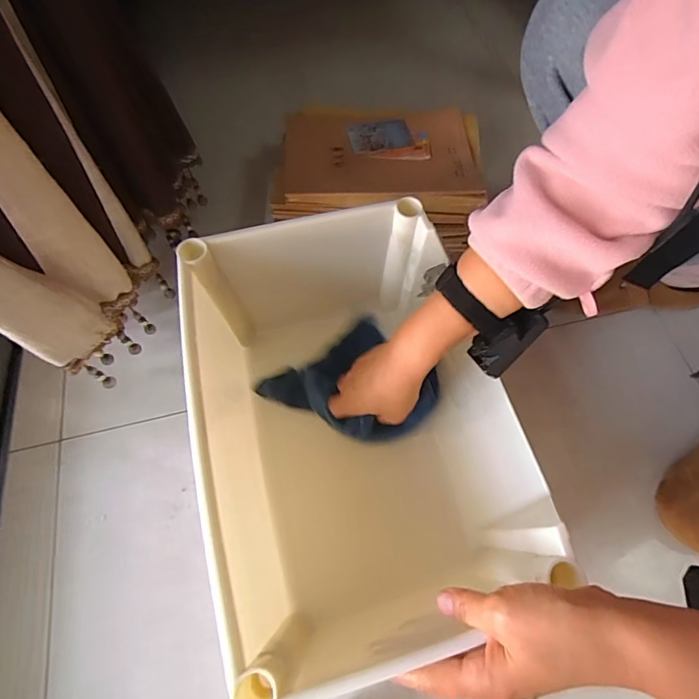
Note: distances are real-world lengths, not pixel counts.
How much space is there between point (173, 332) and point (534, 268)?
47.9cm

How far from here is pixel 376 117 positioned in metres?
0.641

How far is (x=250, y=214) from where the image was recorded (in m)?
0.767

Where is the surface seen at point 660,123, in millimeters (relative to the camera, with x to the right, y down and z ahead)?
(165, -120, 221)

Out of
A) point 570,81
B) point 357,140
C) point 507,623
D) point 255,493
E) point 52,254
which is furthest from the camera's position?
point 357,140

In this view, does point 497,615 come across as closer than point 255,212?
Yes

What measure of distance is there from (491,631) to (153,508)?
39.5 cm

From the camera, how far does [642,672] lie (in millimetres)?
250

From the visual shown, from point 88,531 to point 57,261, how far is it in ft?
0.969

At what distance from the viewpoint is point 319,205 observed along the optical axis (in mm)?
580

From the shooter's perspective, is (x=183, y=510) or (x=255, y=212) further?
(x=255, y=212)

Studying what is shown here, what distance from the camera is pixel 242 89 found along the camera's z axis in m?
0.988

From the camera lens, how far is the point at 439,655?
291 millimetres

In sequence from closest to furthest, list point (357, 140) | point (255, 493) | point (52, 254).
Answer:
point (52, 254), point (255, 493), point (357, 140)

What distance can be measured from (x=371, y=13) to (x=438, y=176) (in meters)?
0.686

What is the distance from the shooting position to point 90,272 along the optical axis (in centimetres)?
45.0

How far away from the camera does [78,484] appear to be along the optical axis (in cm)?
55.0

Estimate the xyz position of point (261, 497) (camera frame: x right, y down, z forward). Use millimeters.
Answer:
(-87, 145, 486)

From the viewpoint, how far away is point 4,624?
1.687ft

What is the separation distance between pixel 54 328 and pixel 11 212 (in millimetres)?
105

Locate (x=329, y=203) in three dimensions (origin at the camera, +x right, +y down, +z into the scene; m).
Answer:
(-0.024, -0.190, 0.575)

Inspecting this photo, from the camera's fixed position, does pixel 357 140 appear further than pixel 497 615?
Yes

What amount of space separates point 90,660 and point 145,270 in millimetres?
393
